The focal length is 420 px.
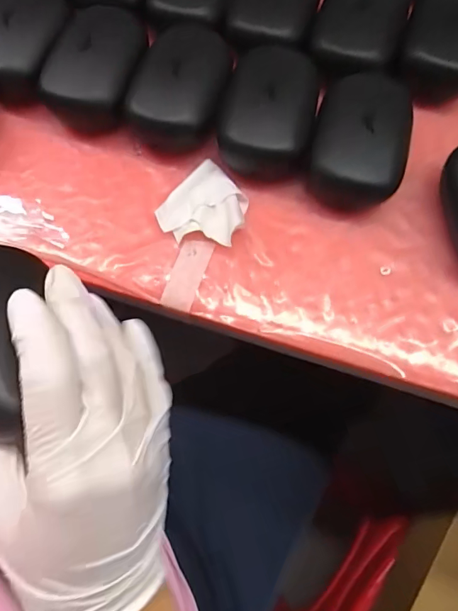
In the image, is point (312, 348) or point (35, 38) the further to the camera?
point (35, 38)

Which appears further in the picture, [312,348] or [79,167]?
[79,167]

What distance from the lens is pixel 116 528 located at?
164 mm

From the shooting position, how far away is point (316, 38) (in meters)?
0.28

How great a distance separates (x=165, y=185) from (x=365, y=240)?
5.29 inches

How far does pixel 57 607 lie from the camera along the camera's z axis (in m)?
0.16

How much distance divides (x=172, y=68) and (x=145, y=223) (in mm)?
100

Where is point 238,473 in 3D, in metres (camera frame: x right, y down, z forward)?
(0.008, 0.143, 0.357)

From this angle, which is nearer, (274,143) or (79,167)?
(274,143)

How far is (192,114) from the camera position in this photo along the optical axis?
265mm

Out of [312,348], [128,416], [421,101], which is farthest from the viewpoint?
[421,101]

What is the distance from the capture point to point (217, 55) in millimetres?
274

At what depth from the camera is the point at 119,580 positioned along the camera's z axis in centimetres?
16.9

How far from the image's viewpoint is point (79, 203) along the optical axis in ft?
0.91

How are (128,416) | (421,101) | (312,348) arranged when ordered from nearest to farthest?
(128,416) < (312,348) < (421,101)

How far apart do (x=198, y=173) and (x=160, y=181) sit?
27 millimetres

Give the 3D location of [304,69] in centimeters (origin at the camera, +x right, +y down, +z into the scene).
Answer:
(4.9, -15.3, 27.3)

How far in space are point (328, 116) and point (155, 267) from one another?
0.14 m

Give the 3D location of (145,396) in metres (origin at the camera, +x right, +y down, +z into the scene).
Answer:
(-0.039, 0.042, 0.194)

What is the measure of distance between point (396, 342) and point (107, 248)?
0.18 meters

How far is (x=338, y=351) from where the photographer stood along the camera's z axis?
245mm

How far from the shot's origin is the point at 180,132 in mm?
270

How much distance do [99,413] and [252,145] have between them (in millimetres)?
179
